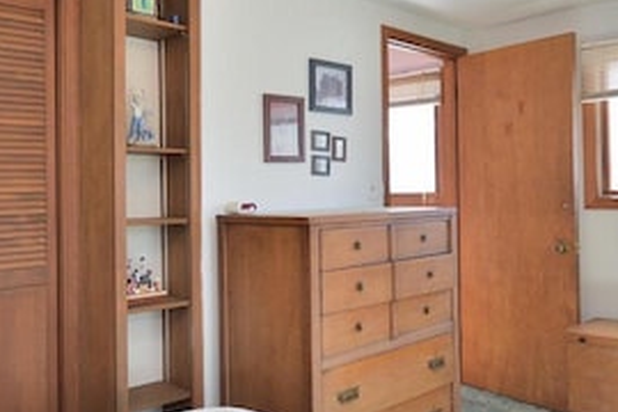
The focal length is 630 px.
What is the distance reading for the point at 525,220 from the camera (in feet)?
12.4

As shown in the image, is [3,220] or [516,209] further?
[516,209]

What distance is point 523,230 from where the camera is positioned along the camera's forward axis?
12.5ft

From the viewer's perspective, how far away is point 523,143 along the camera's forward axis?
12.4ft

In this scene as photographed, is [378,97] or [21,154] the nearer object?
[21,154]

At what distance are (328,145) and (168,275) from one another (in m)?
1.08

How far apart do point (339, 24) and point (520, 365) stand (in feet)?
7.34

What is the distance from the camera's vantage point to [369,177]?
3.52 m

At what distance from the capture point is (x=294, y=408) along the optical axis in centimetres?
247

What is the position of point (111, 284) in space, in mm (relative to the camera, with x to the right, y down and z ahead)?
(-744, 291, 2334)

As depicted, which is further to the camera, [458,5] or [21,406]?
[458,5]

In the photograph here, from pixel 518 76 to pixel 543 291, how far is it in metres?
1.26

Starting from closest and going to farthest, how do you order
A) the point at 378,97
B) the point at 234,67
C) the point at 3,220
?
1. the point at 3,220
2. the point at 234,67
3. the point at 378,97

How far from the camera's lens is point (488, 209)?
3956 millimetres

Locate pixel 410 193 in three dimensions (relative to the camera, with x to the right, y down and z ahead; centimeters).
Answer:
(73, -10, 465)

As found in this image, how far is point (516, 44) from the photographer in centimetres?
388

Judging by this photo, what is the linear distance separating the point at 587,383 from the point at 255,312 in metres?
1.86

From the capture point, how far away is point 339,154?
332 cm

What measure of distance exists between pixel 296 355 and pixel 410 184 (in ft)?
8.23

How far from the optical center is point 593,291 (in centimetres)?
377

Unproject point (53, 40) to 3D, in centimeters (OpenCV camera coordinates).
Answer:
(-102, -66, 242)

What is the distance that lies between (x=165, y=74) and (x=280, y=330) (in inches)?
46.9

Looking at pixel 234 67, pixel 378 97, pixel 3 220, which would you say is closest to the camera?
pixel 3 220
